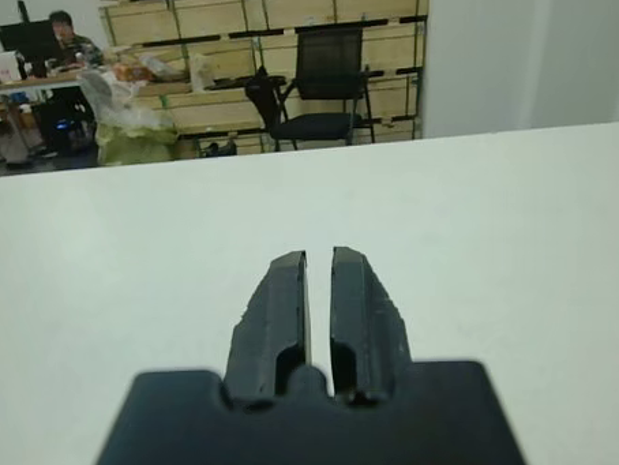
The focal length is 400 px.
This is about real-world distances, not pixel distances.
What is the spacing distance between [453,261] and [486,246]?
35mm

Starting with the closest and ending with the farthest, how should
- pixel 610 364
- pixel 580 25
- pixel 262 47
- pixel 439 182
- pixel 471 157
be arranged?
pixel 610 364 → pixel 439 182 → pixel 471 157 → pixel 580 25 → pixel 262 47

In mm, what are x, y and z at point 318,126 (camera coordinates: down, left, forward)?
(-575, -49, 2276)

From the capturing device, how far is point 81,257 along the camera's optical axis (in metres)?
0.349

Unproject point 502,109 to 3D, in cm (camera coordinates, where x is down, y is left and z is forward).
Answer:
(-71.8, -113.6, 243.8)

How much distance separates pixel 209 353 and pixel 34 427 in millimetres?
88

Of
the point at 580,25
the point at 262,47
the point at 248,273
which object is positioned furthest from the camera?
the point at 262,47

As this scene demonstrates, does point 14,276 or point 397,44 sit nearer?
point 14,276

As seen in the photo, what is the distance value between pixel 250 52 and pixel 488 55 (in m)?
1.413

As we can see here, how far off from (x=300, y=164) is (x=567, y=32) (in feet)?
7.834

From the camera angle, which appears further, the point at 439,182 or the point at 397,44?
the point at 397,44

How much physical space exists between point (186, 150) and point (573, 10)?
2.342 meters

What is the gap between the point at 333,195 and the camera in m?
0.424

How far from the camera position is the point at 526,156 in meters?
0.484

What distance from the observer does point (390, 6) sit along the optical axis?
8.010 feet

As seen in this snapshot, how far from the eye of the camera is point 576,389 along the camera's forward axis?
177mm

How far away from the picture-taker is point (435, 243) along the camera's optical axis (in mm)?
311

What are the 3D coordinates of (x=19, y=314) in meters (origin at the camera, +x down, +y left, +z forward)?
(0.057, 0.200, 0.279)

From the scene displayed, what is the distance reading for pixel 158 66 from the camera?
2725mm

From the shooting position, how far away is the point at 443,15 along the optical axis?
7.552ft

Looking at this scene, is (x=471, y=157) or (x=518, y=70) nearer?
(x=471, y=157)

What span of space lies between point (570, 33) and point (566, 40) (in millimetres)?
35

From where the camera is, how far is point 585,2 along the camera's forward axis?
2.150m
